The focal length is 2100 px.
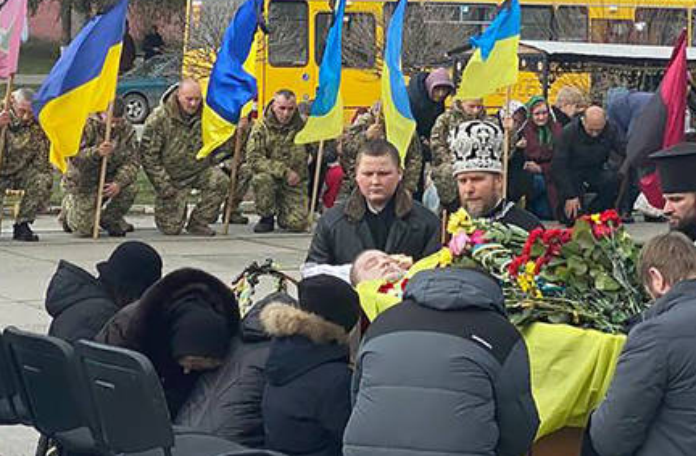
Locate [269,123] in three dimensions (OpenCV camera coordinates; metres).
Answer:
(-0.80, -1.07, 21.42)

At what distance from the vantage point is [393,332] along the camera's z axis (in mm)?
7695

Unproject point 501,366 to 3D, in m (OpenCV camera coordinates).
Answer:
(0.56, 0.50, 7.62)

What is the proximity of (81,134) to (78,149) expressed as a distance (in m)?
0.14

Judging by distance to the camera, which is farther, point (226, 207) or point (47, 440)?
point (226, 207)

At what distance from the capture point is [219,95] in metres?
19.9

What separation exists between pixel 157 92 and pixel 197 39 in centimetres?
607

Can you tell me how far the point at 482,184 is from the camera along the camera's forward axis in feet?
33.7

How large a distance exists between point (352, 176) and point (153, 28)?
28.4m

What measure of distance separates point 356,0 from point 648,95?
35.3ft

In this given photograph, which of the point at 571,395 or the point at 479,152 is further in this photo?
the point at 479,152

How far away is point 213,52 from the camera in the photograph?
33987 mm

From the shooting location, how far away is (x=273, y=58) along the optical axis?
1290 inches

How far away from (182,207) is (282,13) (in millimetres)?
12323

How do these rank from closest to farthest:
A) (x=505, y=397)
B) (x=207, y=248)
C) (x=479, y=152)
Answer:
1. (x=505, y=397)
2. (x=479, y=152)
3. (x=207, y=248)

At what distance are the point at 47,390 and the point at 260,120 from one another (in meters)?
13.5

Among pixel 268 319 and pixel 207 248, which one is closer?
pixel 268 319

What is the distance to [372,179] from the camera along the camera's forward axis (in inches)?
408

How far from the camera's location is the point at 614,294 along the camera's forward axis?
8.54 m

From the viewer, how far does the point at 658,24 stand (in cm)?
3642

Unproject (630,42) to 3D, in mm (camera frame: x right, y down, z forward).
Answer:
(4841, -3175, 36148)

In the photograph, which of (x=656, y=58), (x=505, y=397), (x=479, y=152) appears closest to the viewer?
(x=505, y=397)

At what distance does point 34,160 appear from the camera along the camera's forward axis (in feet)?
65.1
